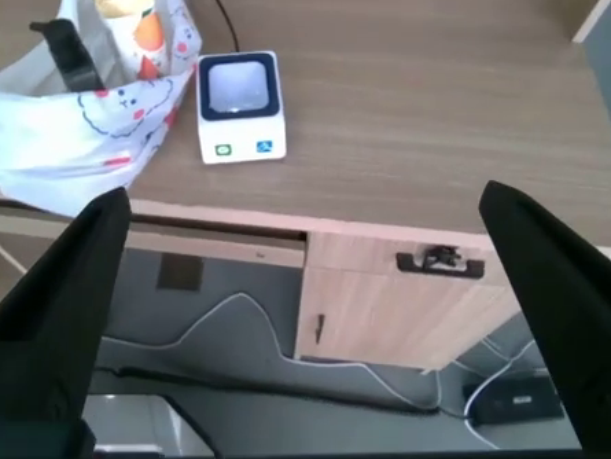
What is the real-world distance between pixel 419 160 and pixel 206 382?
0.78 meters

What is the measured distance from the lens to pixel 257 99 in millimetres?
478

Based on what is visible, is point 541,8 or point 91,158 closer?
point 91,158

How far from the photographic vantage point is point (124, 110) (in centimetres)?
42.1

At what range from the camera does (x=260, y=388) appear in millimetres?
1050

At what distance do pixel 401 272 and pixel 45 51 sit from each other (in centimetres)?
55.0

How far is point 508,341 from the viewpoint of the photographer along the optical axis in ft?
3.89

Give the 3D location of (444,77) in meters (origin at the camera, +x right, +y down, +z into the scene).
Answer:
(0.180, -0.198, 0.599)

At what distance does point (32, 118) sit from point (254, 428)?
32.89 inches

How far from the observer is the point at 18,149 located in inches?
16.05

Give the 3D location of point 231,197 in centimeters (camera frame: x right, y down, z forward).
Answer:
(-8.1, -3.5, 48.2)

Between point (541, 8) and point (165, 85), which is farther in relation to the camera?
point (541, 8)

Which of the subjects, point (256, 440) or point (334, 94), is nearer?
point (334, 94)

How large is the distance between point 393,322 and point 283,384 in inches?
16.82

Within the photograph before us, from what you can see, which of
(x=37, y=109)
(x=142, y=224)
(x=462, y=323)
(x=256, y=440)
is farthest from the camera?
(x=256, y=440)

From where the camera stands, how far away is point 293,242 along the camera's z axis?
0.57 metres

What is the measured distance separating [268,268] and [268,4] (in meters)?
0.71

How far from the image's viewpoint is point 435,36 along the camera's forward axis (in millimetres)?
643

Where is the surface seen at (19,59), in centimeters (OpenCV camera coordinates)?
(-35.7, -21.3, 52.9)

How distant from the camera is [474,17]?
670 mm

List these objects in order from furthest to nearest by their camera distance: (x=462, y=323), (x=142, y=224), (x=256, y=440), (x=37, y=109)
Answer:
1. (x=256, y=440)
2. (x=462, y=323)
3. (x=142, y=224)
4. (x=37, y=109)

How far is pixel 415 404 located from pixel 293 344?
30.9cm

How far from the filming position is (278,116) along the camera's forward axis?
0.47 m
